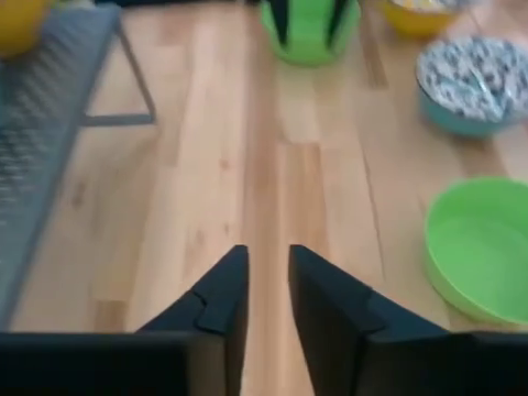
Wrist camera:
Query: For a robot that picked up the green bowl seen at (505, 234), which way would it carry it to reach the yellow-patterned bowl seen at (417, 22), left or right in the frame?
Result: left
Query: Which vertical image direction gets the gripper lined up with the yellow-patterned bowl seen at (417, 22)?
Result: up
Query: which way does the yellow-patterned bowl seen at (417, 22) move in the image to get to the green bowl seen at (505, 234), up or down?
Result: down
